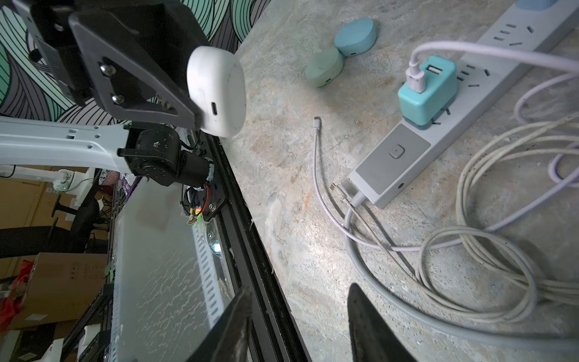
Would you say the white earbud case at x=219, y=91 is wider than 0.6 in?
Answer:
yes
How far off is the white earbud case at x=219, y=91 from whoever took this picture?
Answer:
0.133 m
